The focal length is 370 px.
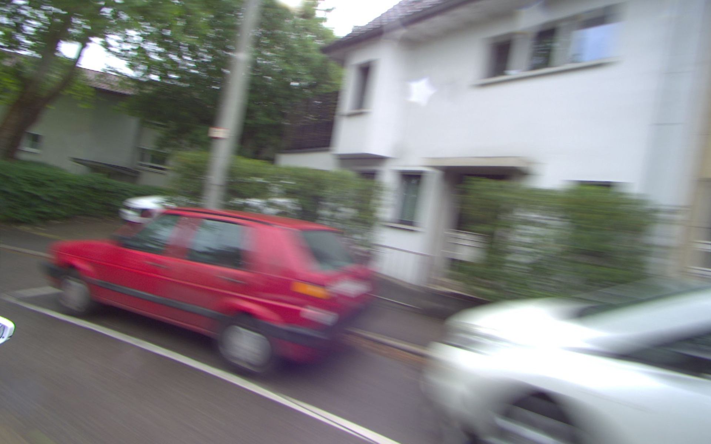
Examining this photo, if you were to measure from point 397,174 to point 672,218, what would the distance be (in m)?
5.73

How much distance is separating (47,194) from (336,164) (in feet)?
27.5

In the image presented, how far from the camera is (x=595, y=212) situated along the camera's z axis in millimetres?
5225

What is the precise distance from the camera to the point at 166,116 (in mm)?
15875

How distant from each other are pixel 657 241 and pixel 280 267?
574 cm

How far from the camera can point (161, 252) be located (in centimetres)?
376

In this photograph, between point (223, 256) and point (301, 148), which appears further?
point (301, 148)

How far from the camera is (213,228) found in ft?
11.7

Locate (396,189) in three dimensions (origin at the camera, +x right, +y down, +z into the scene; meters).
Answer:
(1.03, -1.09, 9.72)

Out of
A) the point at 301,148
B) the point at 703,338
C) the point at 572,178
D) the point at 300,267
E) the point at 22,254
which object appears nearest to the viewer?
the point at 703,338

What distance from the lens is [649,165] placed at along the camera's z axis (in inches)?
227

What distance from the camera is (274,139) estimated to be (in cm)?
1547

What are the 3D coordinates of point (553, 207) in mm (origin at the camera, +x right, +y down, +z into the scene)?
(2665, -324, 4953)

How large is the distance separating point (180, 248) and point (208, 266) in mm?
443

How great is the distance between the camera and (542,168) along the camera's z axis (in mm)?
6945

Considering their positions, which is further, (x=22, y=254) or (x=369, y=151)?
(x=369, y=151)

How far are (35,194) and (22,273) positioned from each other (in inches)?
238

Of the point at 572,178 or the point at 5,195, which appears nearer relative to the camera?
the point at 572,178

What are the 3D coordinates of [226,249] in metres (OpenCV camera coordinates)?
(-1.42, 0.19, 3.99)

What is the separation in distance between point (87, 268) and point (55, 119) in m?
24.2

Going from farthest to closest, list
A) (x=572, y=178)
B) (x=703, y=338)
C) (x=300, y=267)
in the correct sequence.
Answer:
1. (x=572, y=178)
2. (x=300, y=267)
3. (x=703, y=338)

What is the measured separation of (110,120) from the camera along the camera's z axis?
22185 millimetres

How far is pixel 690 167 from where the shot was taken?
215 inches
